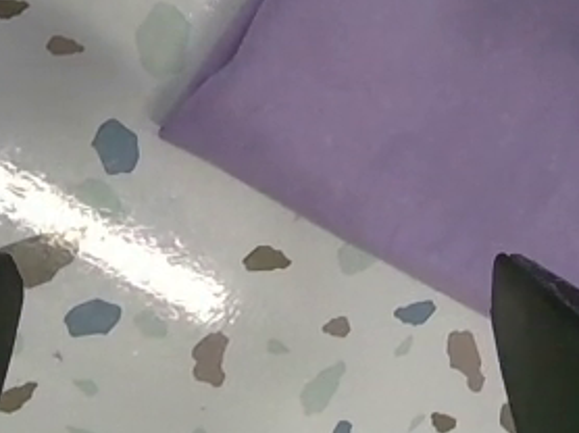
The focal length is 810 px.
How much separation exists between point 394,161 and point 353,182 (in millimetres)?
15

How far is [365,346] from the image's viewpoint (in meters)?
0.28

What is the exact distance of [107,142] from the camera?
217 millimetres

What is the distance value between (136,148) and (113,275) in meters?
0.04

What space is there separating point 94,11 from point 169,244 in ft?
0.23

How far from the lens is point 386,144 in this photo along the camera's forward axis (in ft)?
0.82

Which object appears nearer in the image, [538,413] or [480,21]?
[538,413]

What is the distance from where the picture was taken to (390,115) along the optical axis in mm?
246

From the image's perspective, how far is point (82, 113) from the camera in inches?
8.32

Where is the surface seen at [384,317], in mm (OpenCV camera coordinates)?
(32, 33, 277)

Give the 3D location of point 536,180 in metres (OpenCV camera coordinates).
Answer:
(0.085, -0.013, 0.278)

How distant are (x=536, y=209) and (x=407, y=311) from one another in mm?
57

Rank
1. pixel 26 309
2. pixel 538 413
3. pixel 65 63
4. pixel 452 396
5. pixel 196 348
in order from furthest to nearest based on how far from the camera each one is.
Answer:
pixel 452 396 > pixel 196 348 > pixel 26 309 > pixel 65 63 > pixel 538 413

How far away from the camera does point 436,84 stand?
24.8 centimetres

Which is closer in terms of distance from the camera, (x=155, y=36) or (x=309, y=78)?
(x=155, y=36)

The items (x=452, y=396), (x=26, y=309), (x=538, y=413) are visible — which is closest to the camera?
(x=538, y=413)

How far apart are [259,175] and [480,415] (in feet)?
0.46

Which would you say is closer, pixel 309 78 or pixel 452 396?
pixel 309 78

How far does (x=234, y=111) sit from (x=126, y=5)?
0.140 feet

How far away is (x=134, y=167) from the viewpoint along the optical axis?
222 millimetres

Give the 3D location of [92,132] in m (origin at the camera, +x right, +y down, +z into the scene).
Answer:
(-0.052, -0.023, 0.214)

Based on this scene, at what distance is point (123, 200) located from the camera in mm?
225

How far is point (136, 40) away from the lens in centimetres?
20.9
